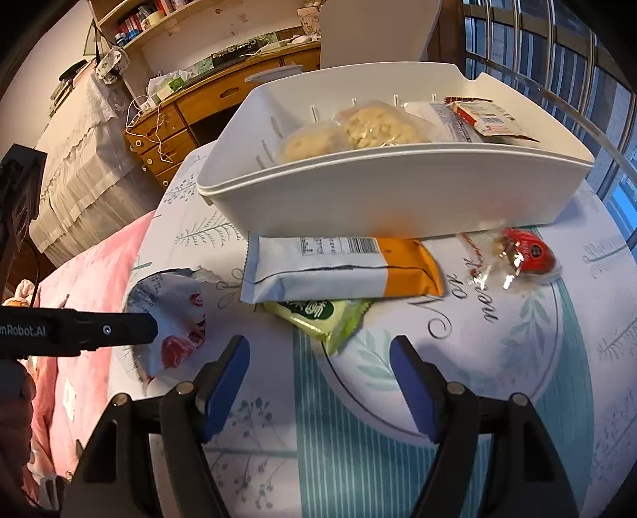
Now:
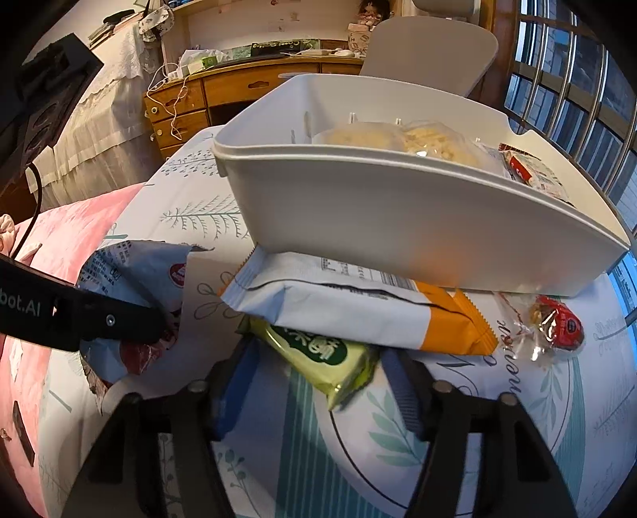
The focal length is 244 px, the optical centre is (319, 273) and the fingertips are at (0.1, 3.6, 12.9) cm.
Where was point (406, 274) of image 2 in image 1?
[372, 233]
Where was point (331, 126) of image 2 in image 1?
[295, 124]
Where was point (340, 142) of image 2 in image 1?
[292, 153]
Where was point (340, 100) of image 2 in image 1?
[298, 99]
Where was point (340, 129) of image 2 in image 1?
[294, 136]
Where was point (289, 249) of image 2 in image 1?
[278, 236]
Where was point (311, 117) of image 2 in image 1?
[277, 121]
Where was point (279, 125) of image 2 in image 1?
[249, 140]
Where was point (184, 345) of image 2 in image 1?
[211, 339]
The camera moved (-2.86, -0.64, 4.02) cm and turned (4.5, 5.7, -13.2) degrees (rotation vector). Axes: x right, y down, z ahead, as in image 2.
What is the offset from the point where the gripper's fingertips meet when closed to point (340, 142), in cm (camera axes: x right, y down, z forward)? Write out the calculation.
Same point in image 1: (292, 153)
Lens distortion: large, but it mostly cancels out here
Corrected for the turn = (292, 153) rotated by (-4.5, -5.7, 13.2) degrees = (294, 169)
Parallax in x = 294 - 340 = -46 px
Pixels from centre = 294 - 319 = -25 px
Depth = (focal length * move right - pixels from centre * move ahead) / parallax = (244 * (-2.86) - (-25) * 4.02) / (-46) = (-697.84 - (-100.5)) / (-46) = -597.34 / (-46) = 13.0 cm
Right of the camera ≈ 1.2 cm
Down from the camera ≈ -7.8 cm
From the fingertips = (right, down, depth) - fingertips = (1.2, -7.8, 13.0) - (0.1, 3.6, 12.9) = (1.1, -11.4, 0.1) cm
If I closed now, would that point be between the fingertips? no
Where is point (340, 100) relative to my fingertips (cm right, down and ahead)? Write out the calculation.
Same point in image 1: (298, 99)
Lens distortion: large, but it mostly cancels out here
Corrected for the turn = (298, 99) rotated by (-4.5, -5.7, 13.2) degrees = (312, 123)
Parallax in x = 312 - 340 = -28 px
Pixels from centre = 312 - 319 = -7 px
Depth = (focal length * move right - pixels from centre * move ahead) / parallax = (244 * (-2.86) - (-7) * 4.02) / (-28) = (-697.84 - (-28.14)) / (-28) = -669.7 / (-28) = 23.9 cm
Right of the camera ≈ 2.5 cm
Down from the camera ≈ -20.8 cm
From the fingertips = (right, down, depth) - fingertips = (2.5, -20.8, 23.9) - (0.1, 3.6, 12.9) = (2.4, -24.4, 11.0) cm
If I closed now, would that point be between the fingertips? no
